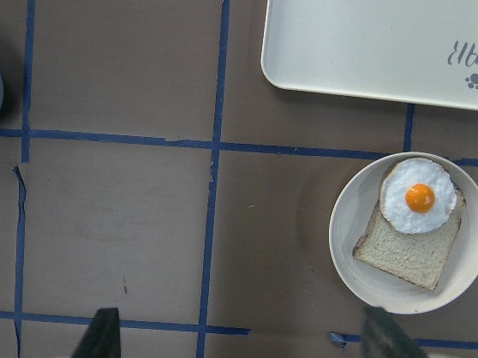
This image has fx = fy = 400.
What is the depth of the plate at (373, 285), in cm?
49.4
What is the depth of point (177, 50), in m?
0.49
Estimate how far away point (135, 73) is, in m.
0.50
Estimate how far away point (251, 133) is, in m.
0.50
